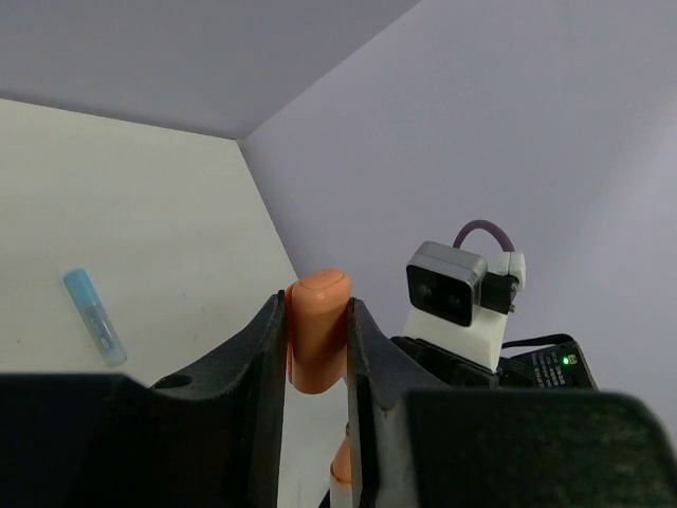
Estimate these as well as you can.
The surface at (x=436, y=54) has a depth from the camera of 71.4 centimeters.
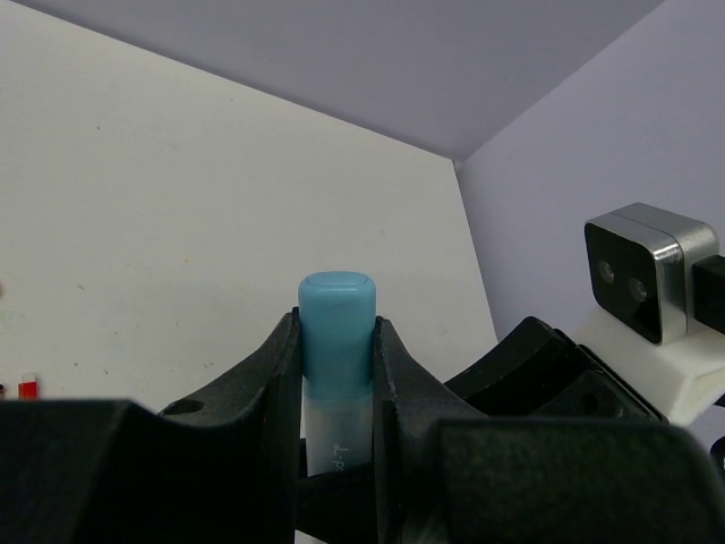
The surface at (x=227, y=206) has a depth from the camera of 55.4 centimeters.
